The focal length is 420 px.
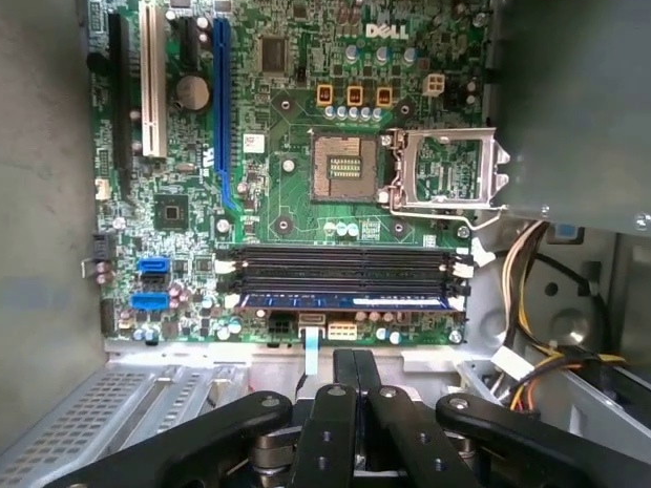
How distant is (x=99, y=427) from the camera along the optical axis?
210 millimetres

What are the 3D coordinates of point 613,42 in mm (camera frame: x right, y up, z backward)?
(113, 79, -163)

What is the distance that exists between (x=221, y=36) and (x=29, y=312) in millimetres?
185

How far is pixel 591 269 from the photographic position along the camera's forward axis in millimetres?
293

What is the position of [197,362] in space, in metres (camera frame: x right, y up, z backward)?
(-0.091, -0.085, -0.294)

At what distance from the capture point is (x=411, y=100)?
0.860 feet

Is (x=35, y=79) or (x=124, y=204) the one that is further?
(x=124, y=204)

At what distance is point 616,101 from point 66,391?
31.2cm

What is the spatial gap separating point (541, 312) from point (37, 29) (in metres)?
0.351

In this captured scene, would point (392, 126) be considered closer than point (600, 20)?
No

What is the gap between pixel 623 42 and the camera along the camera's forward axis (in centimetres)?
15.8

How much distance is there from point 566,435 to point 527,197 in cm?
15.8

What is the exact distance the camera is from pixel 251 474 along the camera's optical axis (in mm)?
106

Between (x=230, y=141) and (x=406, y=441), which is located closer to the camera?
(x=406, y=441)

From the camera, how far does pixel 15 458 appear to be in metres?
0.185

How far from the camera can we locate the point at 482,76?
10.31 inches

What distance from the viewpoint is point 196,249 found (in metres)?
0.271
